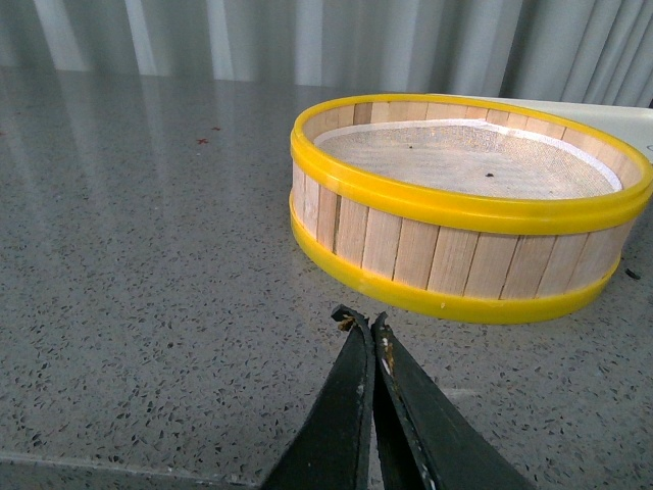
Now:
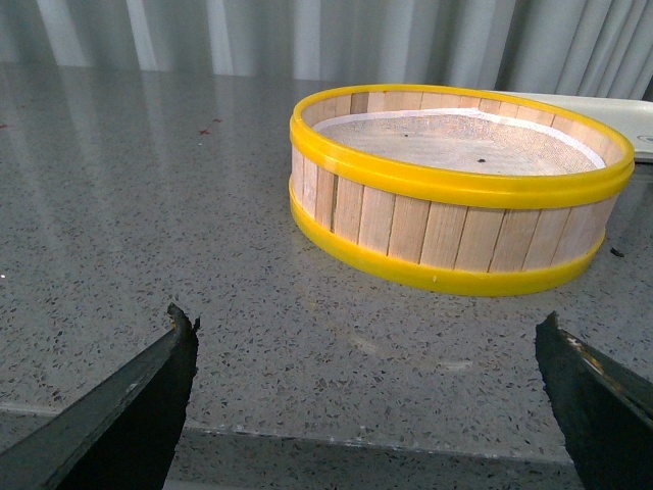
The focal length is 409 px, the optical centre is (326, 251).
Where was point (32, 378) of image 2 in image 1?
[11, 419]
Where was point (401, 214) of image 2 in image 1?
[408, 238]
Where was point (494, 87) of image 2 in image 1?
[499, 92]
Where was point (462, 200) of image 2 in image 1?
[473, 225]
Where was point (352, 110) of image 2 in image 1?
[355, 121]
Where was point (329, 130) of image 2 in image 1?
[331, 142]
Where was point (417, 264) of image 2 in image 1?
[425, 290]
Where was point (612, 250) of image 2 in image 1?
[627, 271]
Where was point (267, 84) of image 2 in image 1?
[268, 89]
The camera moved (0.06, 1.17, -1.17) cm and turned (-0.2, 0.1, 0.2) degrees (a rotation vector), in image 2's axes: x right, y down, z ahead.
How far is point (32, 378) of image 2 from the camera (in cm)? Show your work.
Match in image 1: (11, 419)
Lens distortion: small
Corrected for the turn = (11, 419) rotated by (0.2, -0.1, -0.2) degrees = (11, 419)
Parallax in y = 419 - 378 = 41 px
Pixels from centre = 419 - 251 = 168 px
Depth = (focal length × move down - pixels from centre × move ahead) / parallax = (409 × 1.17 - 168 × (-1.17)) / 41 = (478.53 - (-196.56)) / 41 = 675.09 / 41 = 16.5 cm
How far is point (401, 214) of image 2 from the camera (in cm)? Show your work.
Match in image 1: (408, 238)
Lens distortion: small
Corrected for the turn = (408, 238) rotated by (0.2, -0.1, -0.2) degrees = (407, 236)
Parallax in y = 236 - 214 = 22 px
Pixels from centre = 236 - 251 = -15 px
Depth = (focal length × move down - pixels from centre × move ahead) / parallax = (409 × 1.17 - (-15) × (-1.17)) / 22 = (478.53 - 17.55) / 22 = 460.98 / 22 = 21.0 cm
